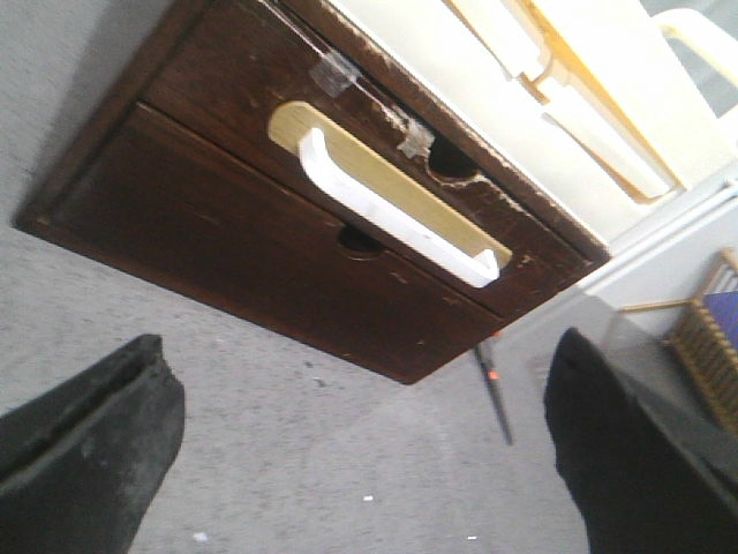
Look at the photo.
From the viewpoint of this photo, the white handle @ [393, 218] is 309mm away.
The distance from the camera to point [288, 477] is 359mm.
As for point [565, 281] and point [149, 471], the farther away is point [565, 281].
